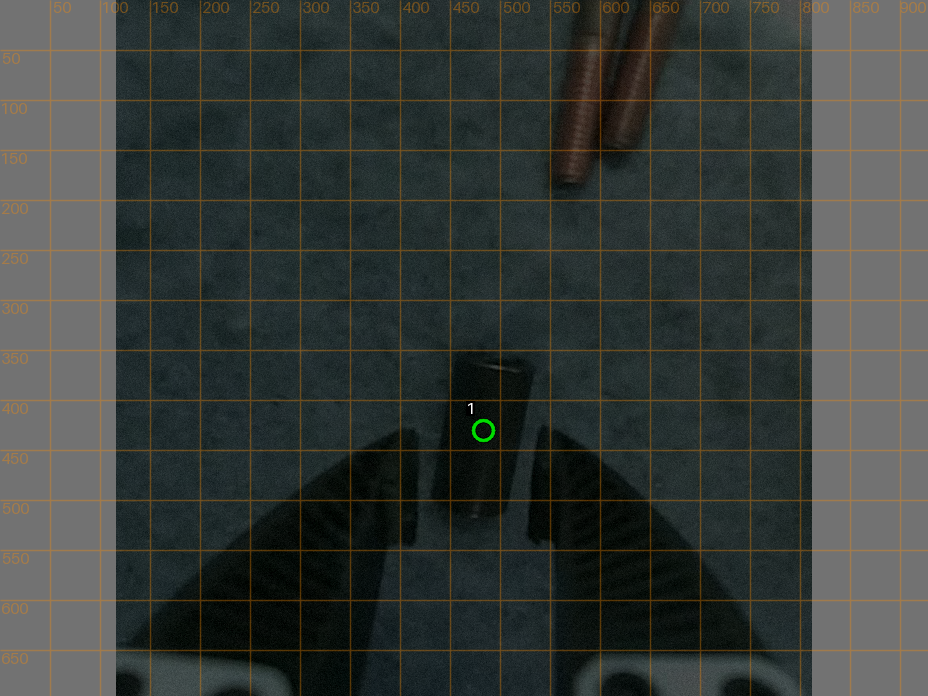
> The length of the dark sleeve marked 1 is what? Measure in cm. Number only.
3.5
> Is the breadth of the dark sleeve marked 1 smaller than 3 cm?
yes
